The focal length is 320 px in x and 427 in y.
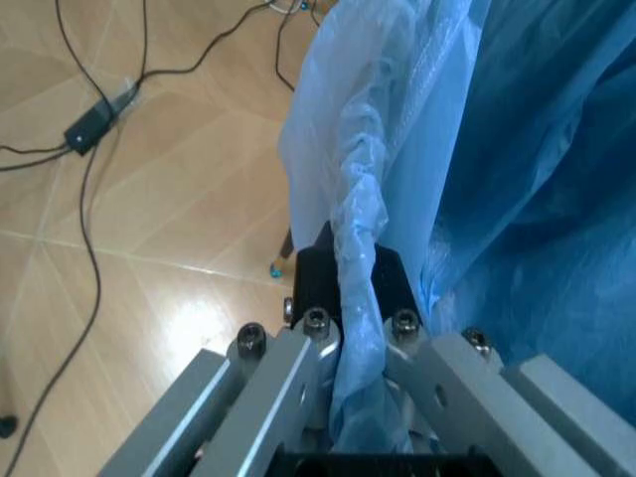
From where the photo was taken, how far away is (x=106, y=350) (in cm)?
74.2

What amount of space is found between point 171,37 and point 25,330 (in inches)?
28.23

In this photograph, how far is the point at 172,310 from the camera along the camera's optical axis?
2.622 ft

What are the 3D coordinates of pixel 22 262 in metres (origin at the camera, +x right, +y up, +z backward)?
(-0.692, -0.035, -0.744)

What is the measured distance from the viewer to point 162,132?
91.1 cm

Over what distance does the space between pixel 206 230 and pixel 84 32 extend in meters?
0.58

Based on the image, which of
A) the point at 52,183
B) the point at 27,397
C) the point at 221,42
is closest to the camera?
the point at 27,397

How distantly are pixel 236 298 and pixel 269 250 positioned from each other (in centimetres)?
13.6

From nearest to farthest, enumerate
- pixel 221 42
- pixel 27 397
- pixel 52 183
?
pixel 27 397
pixel 52 183
pixel 221 42

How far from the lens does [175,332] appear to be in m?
0.79

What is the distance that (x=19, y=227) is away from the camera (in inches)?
29.95

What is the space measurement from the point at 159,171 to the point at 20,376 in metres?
0.46

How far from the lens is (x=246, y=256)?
882mm

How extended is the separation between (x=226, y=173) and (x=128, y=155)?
10.21 inches

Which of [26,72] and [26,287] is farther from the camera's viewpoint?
[26,72]

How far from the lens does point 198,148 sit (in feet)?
3.03

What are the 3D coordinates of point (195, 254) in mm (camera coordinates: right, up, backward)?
(-324, -24, -848)

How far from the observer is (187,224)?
2.832 feet

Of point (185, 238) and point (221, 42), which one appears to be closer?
point (185, 238)

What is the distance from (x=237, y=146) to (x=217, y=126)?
75 millimetres

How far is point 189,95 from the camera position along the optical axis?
0.96m

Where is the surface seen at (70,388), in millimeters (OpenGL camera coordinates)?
(-551, -241, -707)

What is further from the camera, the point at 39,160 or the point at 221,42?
the point at 221,42
